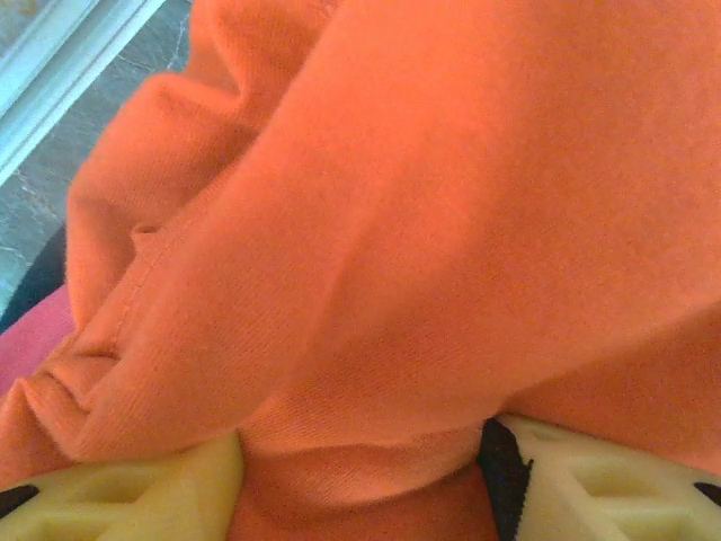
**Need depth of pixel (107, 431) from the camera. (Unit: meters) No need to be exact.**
0.07 m

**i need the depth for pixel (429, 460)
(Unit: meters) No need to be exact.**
0.08 m

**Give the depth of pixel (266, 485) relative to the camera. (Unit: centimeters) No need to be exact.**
9 cm

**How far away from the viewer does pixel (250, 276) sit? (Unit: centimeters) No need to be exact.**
7 cm

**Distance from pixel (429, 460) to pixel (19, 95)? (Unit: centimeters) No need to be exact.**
15 cm

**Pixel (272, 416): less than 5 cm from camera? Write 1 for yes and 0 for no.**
0

